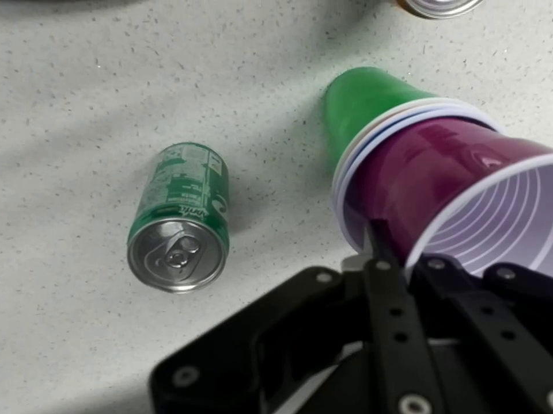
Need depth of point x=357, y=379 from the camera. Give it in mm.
85
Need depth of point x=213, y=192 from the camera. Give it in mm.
273
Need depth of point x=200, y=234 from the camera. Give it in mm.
243
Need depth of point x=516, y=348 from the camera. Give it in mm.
82
